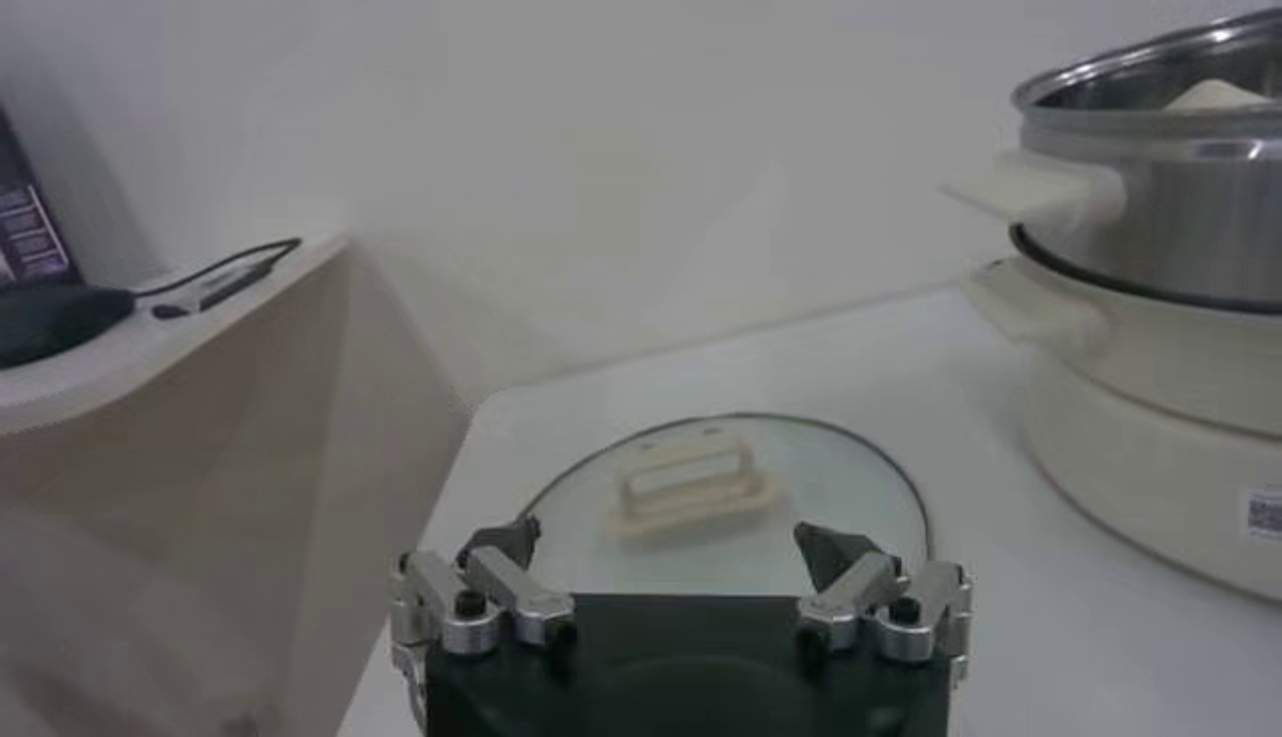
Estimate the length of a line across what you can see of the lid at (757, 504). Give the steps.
Physical size ≈ 27.2 cm
Opposite edges: (531, 504), (922, 504)
Size in the image = 922 - 531 = 391 px
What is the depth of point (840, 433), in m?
0.48
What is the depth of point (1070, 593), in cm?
32.4
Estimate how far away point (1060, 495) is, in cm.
37.9
